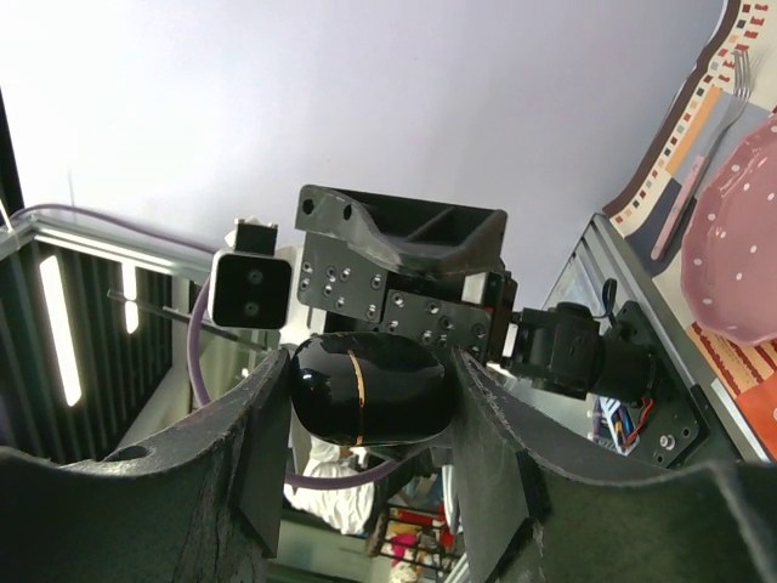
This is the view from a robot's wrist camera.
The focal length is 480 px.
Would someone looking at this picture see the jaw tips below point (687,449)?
no
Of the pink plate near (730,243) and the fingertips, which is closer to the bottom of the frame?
the fingertips
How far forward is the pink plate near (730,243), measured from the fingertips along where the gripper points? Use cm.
22.3cm
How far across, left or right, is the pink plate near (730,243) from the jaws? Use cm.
right: 30.9cm
